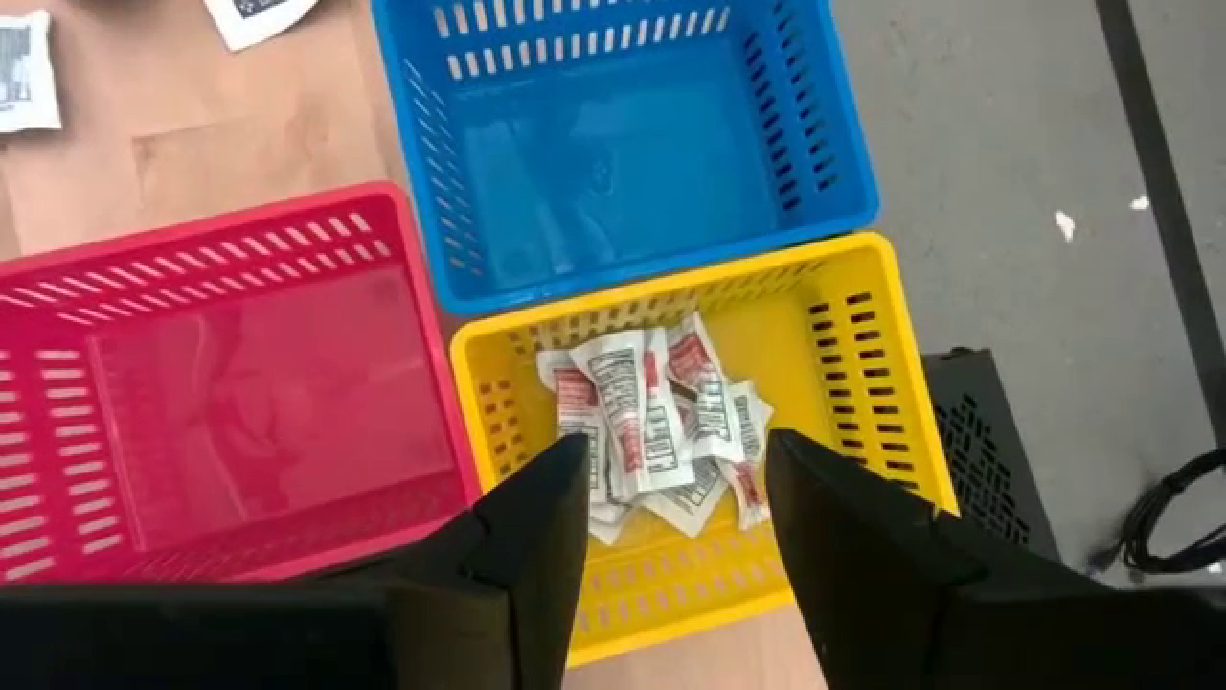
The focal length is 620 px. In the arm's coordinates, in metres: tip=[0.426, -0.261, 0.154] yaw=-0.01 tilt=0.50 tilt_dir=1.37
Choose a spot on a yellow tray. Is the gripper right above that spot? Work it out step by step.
Yellow tray: at (801, 307)
Where the gripper would land: (608, 440)
Error right in the image ≈ 0.081 m
Error up in the image ≈ 0.055 m
Image right, in the arm's axes = (cos(yaw), sin(yaw)) = (cos(-0.01), sin(-0.01)) = (1.000, -0.010)
Image up, in the arm's axes = (-sin(yaw), cos(yaw)) = (0.010, 1.000)
Move = error right * image right + error up * image up = 0.081 * (1.000, -0.010) + 0.055 * (0.010, 1.000) = (0.082, 0.054) m
Target = tip + move = (0.426, -0.261) + (0.082, 0.054) = (0.508, -0.207) m
Distance to move = sqrt(0.082^2 + 0.054^2) = 0.098 m
Lined up (within 0.02 m)? 0.098 >= 0.02, so no
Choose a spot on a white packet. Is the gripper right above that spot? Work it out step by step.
White packet: at (27, 75)
Where the gripper would land: (608, 440)
Error right in the image ≈ -0.222 m
Error up in the image ≈ 0.138 m
Image right, in the arm's axes = (cos(yaw), sin(yaw)) = (cos(-0.01), sin(-0.01)) = (1.000, -0.010)
Image up, in the arm's axes = (-sin(yaw), cos(yaw)) = (0.010, 1.000)
Move = error right * image right + error up * image up = -0.222 * (1.000, -0.010) + 0.138 * (0.010, 1.000) = (-0.221, 0.140) m
Target = tip + move = (0.426, -0.261) + (-0.221, 0.140) = (0.205, -0.121) m
Distance to move = sqrt((-0.221)^2 + 0.140^2) = 0.262 m
Lined up (within 0.02 m)? 0.262 >= 0.02, so no
